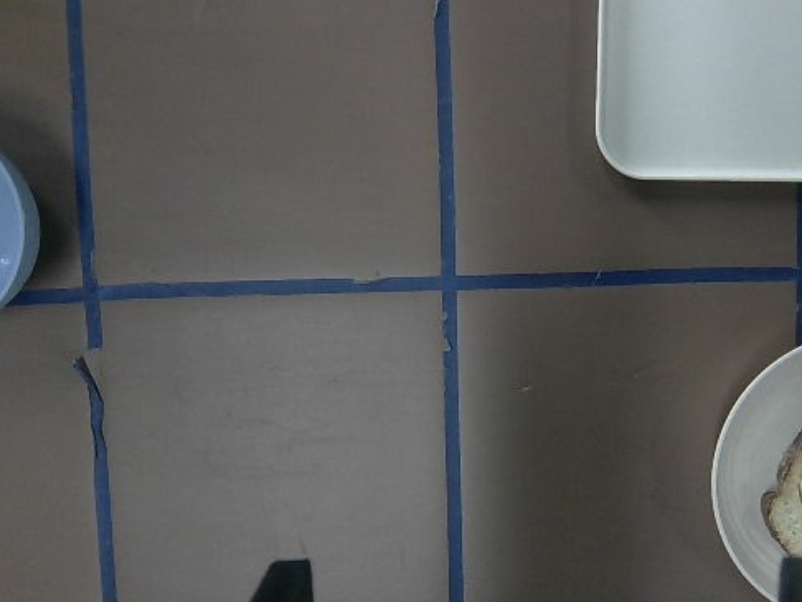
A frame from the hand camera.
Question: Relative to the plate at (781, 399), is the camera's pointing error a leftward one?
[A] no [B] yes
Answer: B

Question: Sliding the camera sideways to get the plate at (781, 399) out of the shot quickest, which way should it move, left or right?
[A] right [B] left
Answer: B

